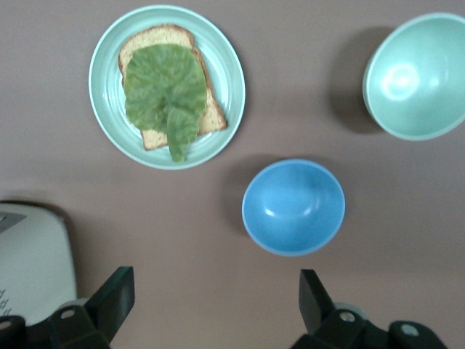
Operator: If the robot kept only the right half of the image, would the green bowl at (x=414, y=79) still be visible?
Robot: yes
Operator: Sweeping your eyes across from the left edge, would the green bowl at (x=414, y=79) be seen after or before the midpoint?
Robot: after
